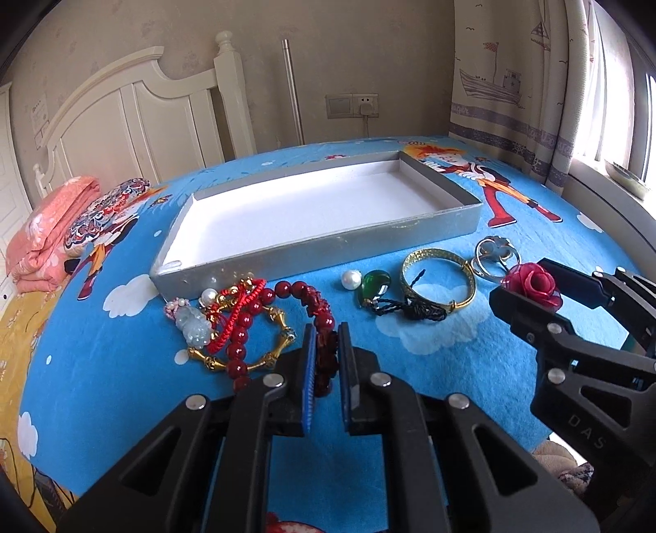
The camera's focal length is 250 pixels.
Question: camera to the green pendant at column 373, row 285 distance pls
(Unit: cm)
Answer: approximately 17.5cm

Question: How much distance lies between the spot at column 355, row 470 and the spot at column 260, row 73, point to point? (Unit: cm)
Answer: approximately 97.1cm

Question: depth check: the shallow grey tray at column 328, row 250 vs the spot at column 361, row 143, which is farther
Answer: the spot at column 361, row 143

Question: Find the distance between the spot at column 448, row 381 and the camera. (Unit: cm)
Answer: approximately 12.0cm

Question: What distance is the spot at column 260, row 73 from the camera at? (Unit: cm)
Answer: approximately 64.6cm

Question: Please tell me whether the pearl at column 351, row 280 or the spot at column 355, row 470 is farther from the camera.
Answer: the pearl at column 351, row 280

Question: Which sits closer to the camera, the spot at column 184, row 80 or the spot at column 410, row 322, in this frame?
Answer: the spot at column 410, row 322

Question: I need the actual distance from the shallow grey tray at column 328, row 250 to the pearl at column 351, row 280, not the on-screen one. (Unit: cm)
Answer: approximately 3.0cm

